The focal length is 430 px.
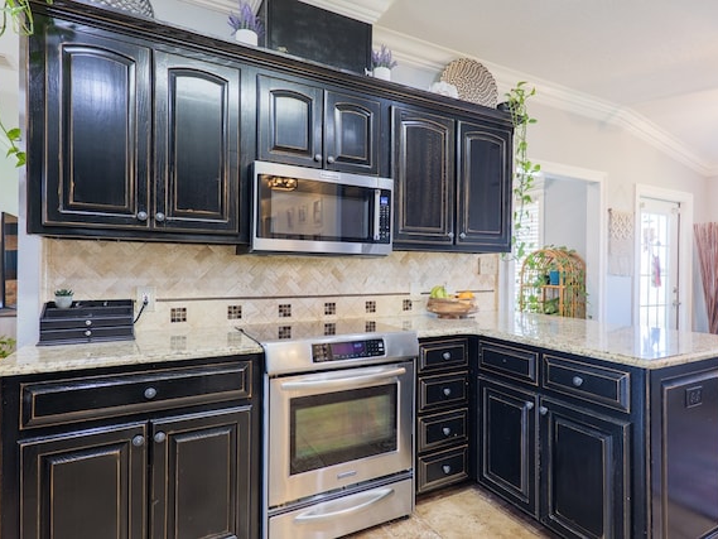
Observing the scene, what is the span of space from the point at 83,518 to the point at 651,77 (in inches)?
176

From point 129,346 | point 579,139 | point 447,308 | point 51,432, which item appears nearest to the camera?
point 51,432

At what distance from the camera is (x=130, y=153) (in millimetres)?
1867

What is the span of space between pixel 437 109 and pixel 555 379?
5.57 feet

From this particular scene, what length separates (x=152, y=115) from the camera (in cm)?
190

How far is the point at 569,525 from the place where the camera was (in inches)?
74.0

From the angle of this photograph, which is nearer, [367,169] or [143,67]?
[143,67]

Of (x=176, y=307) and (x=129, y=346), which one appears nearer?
(x=129, y=346)

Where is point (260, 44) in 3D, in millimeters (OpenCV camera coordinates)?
(-520, -1191, 2299)

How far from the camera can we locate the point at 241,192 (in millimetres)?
2095

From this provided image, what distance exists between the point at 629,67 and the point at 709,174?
9.90ft

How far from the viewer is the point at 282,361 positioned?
1.82 meters

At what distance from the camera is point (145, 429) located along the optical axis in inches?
64.5

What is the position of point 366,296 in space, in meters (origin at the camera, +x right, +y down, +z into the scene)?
(0.05, 0.17, 2.83)

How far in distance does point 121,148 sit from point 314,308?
1.33 meters

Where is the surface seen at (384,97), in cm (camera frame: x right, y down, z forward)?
(15, -98, 247)

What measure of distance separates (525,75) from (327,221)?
88.8 inches

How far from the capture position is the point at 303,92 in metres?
2.23

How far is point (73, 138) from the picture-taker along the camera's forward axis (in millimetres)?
1774

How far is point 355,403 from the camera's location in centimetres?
204

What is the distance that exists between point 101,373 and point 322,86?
1685 mm

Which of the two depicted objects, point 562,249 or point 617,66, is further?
point 562,249

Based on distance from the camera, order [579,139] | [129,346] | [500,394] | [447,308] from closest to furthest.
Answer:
[129,346]
[500,394]
[447,308]
[579,139]
